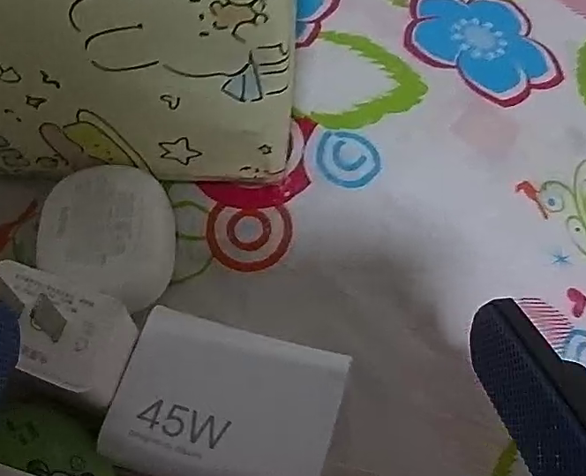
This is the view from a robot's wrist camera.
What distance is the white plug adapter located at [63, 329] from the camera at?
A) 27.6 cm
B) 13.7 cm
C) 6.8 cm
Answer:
B
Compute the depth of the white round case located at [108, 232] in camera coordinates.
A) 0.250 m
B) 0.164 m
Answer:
B
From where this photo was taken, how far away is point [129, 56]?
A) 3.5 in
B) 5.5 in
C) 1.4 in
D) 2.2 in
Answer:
B
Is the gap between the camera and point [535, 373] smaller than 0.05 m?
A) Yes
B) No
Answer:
B
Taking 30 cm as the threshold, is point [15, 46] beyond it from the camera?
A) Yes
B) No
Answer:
B
